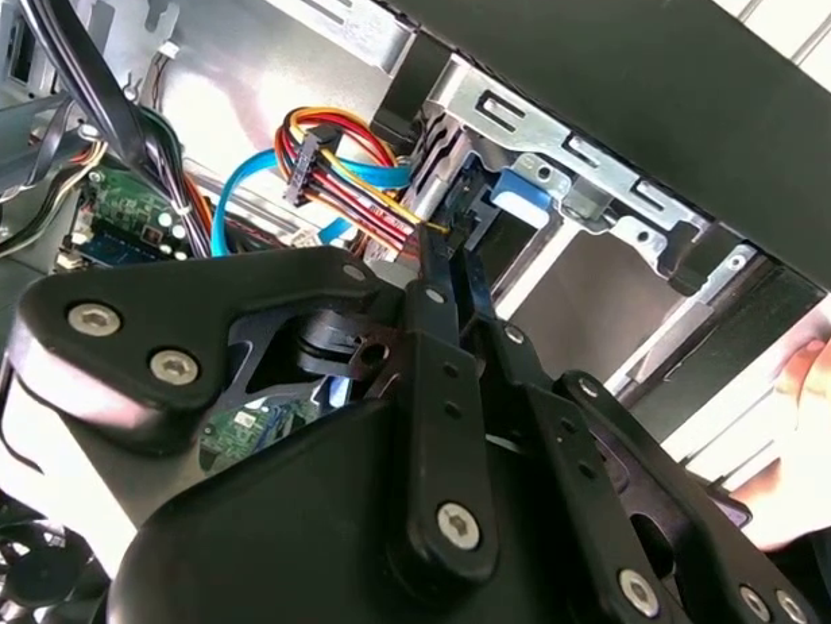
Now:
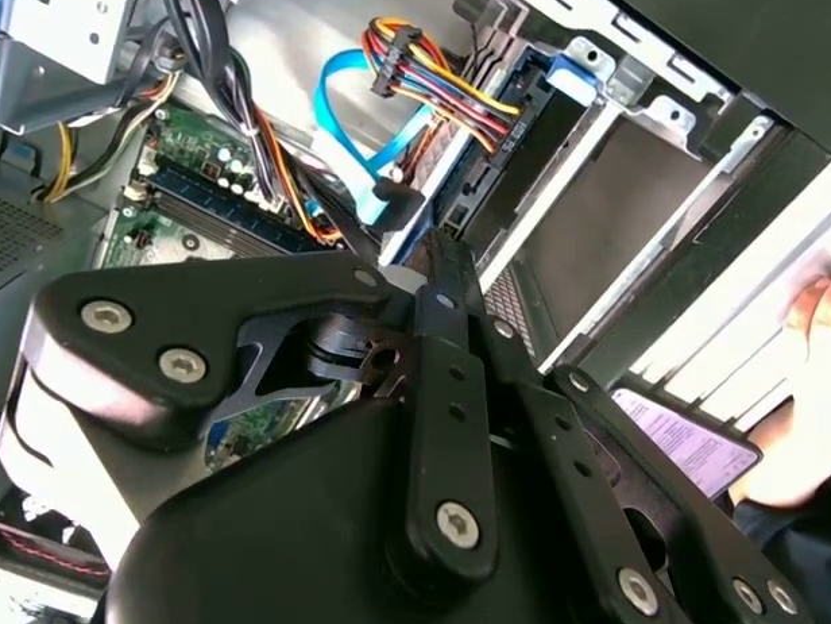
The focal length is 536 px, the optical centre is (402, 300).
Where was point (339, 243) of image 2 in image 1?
hidden
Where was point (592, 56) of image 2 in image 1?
[544, 172]
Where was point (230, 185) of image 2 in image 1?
[173, 252]
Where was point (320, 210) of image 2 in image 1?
hidden
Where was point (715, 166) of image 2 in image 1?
[689, 298]
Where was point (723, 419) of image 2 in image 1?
[711, 479]
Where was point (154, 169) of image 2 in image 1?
[88, 237]
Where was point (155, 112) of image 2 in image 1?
[89, 175]
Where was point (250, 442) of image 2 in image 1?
hidden
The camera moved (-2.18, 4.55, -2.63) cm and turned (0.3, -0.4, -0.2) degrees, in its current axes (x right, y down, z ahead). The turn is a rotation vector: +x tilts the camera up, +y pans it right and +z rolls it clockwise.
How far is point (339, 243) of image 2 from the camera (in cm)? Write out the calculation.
Match in image 1: hidden, so can't triangulate
Estimated depth ~ 35.3 cm
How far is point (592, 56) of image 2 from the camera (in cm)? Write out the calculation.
Match in image 1: (544, 172)
Lens distortion: small
With the camera's turn undone = (544, 172) rotated by (-0.3, 0.4, 0.2) degrees = (548, 175)
Parallax in y = 175 - 56 = 119 px
Pixels from centre = 175 - 300 = -125 px
Depth = (focal length * move down - pixels from centre * move ahead) / parallax = (536 * 4.55 - (-125) * (-2.63)) / 119 = (2438.8 - 328.75) / 119 = 2110.05 / 119 = 17.7 cm
